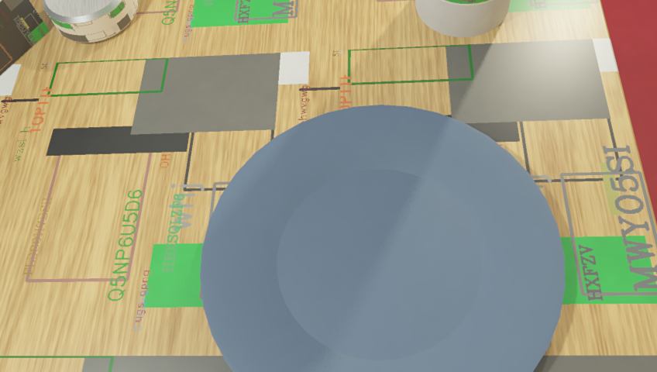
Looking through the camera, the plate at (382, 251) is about 487mm away.
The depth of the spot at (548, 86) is 551mm.
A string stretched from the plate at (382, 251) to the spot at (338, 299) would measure 50mm.
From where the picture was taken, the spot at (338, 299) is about 472mm away.
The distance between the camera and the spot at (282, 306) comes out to 472mm.
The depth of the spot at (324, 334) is 460mm.
